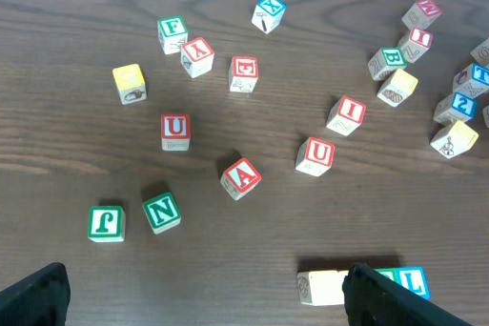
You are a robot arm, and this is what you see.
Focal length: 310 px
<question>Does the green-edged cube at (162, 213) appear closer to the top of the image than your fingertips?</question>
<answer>Yes.</answer>
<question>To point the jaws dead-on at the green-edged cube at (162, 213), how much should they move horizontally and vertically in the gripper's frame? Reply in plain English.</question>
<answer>Aligning the claw with the green-edged cube at (162, 213) in the gripper's own frame takes 40 mm left and 97 mm down.</answer>
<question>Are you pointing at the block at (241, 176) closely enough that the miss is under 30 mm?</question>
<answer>No.</answer>
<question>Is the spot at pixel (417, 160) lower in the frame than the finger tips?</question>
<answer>No.</answer>
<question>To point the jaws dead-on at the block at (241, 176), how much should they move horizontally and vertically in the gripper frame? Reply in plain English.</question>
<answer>In the end effector's frame, pointing the fingers straight at the block at (241, 176) calls for a shift of 39 mm right and 75 mm down.</answer>
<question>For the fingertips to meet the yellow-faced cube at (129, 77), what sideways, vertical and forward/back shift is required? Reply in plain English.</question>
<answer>86 mm left, 14 mm up and 294 mm forward in the hand's frame.</answer>
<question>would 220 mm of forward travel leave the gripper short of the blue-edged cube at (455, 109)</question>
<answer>Yes.</answer>
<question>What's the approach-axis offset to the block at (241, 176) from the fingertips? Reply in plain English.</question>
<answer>219 mm in the pointing direction.</answer>
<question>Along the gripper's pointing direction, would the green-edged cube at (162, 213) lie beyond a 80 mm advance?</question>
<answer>Yes.</answer>
